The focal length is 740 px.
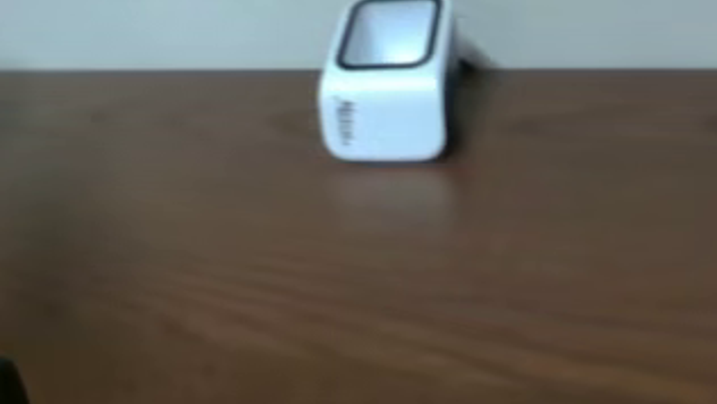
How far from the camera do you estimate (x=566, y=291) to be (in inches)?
15.04

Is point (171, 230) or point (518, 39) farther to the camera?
point (518, 39)

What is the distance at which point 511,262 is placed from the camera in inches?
16.18

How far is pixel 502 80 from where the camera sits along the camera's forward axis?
0.608 meters

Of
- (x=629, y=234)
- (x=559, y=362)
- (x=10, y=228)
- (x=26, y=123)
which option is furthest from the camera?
(x=26, y=123)

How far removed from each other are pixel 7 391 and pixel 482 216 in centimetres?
37.6

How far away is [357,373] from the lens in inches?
14.13

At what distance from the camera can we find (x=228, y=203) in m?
0.514

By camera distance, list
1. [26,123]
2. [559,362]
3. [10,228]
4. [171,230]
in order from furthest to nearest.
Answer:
[26,123] → [10,228] → [171,230] → [559,362]

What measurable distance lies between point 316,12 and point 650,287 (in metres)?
0.407

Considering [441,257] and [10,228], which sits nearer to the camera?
[441,257]

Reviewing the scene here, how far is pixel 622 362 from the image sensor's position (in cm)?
33.7

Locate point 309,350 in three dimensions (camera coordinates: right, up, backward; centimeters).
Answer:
(-2.4, -7.3, -37.8)

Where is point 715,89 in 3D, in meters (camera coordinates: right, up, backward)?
(0.268, 0.084, -0.538)

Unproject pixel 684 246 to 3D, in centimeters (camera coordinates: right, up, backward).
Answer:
(17.6, -2.3, -39.6)

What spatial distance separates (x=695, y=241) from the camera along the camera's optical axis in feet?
1.304

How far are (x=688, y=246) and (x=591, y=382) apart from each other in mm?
113

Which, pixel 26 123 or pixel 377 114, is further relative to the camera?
pixel 26 123

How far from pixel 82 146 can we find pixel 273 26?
204 millimetres

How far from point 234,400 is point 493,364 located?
0.403 ft

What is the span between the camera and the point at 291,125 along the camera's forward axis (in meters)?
0.601

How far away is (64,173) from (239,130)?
0.142 meters

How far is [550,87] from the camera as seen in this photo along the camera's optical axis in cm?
58.6
